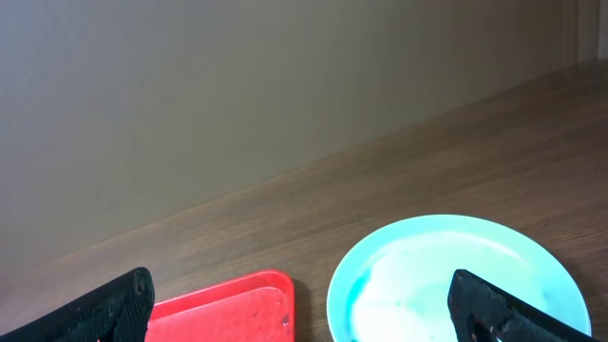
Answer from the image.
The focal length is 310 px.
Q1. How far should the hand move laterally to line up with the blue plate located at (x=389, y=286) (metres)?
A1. 0.083 to the right

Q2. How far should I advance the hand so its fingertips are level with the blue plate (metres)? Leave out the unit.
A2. 0.148

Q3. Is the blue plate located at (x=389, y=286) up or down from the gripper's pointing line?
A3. down

